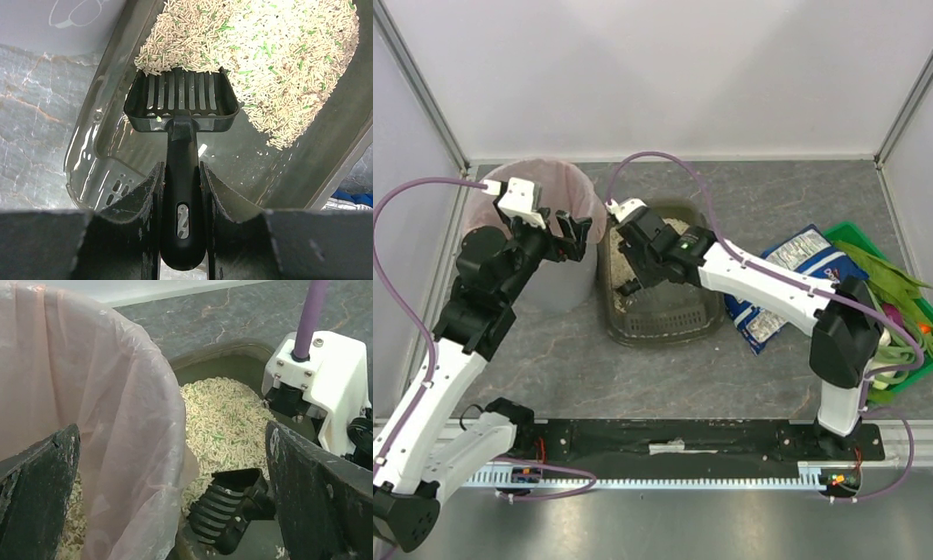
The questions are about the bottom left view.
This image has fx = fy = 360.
Say how far the tool tip is from the pink-lined bin at (16, 368). In millimetres, please. Number only.
216

